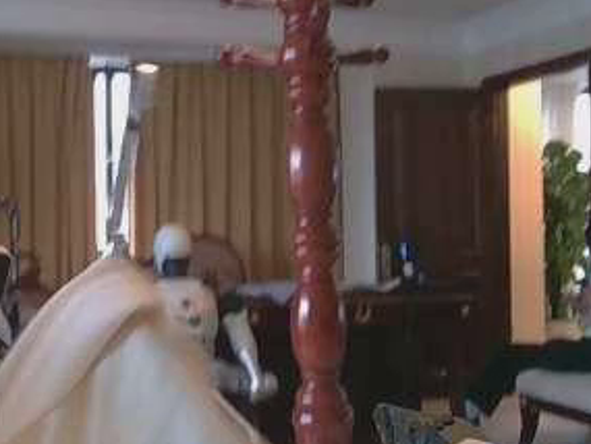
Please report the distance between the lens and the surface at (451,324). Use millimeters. The camera is 4167 mm from the surface at (451,324).
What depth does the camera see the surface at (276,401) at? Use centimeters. Estimated at 359.5 cm.
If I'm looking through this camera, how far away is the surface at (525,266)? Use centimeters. 565.3 cm from the camera.
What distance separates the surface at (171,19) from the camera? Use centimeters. I'd say 483.4 cm.
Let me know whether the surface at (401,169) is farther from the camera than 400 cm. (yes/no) yes
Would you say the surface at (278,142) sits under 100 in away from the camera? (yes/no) no
